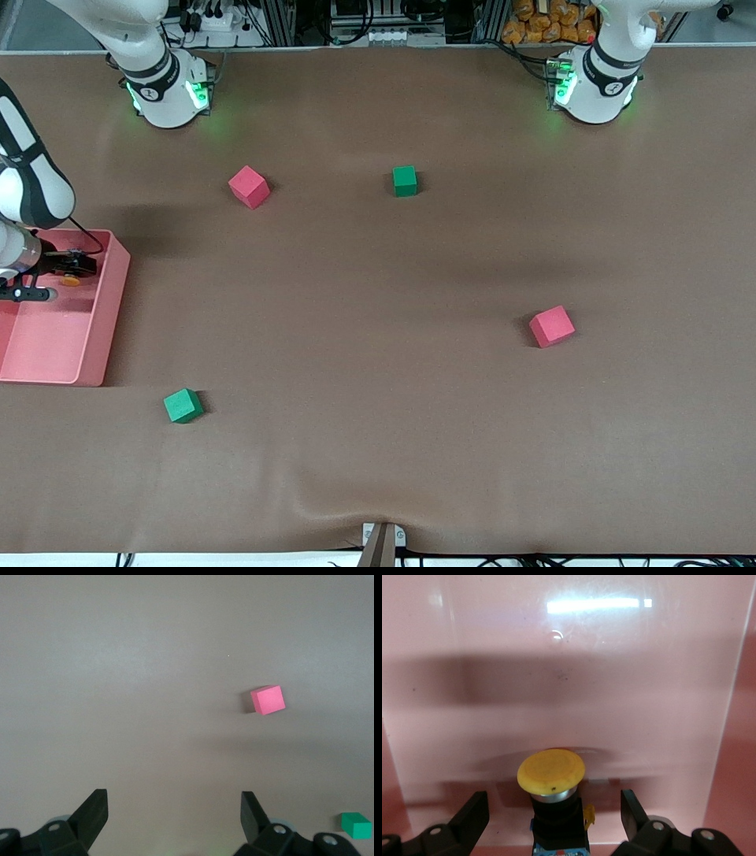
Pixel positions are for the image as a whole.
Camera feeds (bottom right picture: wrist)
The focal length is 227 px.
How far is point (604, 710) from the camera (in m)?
0.138
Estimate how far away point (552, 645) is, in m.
0.126
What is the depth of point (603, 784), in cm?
15.5
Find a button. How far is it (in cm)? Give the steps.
Position in the image: (552, 774)
Edge pixels: (517, 779), (583, 764)
Apparent span = √((583 - 517)² + (779 - 764)²) = 68 px
Physical span ≈ 3.9 cm
Depth = focal length × physical span / apparent span = 227 × 3.9 / 68 = 13.0 cm
